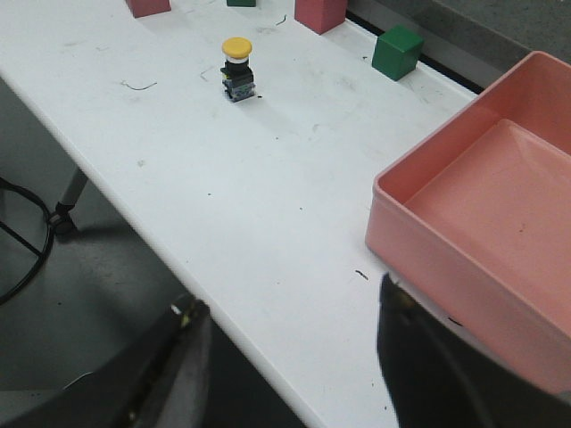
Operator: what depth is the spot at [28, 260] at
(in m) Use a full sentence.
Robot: Along the camera's viewing axis, the spot at [28, 260] is 1.250 metres out.
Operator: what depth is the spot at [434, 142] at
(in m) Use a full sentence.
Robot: Along the camera's viewing axis, the spot at [434, 142] is 0.452 metres out.
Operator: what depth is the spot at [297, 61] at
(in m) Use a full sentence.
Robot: Along the camera's viewing axis, the spot at [297, 61] is 0.661 metres out.
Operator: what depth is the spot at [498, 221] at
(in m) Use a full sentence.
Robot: Along the camera's viewing axis, the spot at [498, 221] is 0.501 metres out.
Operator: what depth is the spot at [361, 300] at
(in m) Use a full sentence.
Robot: Along the camera's viewing axis, the spot at [361, 300] is 0.445 metres out.
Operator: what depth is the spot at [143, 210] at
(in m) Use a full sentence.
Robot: Along the camera's viewing axis, the spot at [143, 210] is 0.492 metres out.
